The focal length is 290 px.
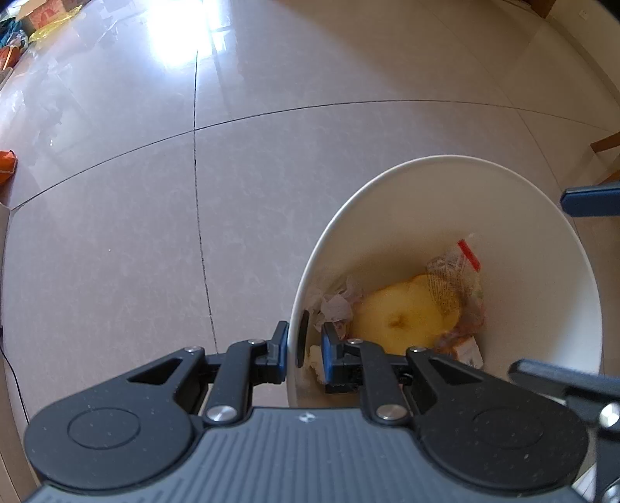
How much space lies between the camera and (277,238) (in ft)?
1.35

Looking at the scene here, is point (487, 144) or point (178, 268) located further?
point (487, 144)

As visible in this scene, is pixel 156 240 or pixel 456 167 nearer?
pixel 456 167

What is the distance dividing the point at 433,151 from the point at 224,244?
394 millimetres

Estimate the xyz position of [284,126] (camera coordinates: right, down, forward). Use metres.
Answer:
(-0.033, -0.227, 0.471)

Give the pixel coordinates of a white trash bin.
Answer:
(581, 309)

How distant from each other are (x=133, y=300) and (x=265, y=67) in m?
0.51

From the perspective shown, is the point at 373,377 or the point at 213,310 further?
the point at 213,310

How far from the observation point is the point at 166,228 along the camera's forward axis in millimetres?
410

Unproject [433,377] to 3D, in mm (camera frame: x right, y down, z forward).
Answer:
(38, 35, 75)

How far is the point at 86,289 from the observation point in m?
0.38

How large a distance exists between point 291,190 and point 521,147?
21.64 inches

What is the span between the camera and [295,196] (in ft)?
1.42

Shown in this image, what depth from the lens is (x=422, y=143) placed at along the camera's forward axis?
0.48 m

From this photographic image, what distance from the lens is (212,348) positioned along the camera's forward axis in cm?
36.4

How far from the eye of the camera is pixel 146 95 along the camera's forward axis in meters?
0.49

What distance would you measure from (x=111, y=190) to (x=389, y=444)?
1.770ft

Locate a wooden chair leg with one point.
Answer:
(606, 141)

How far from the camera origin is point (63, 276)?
1.238ft
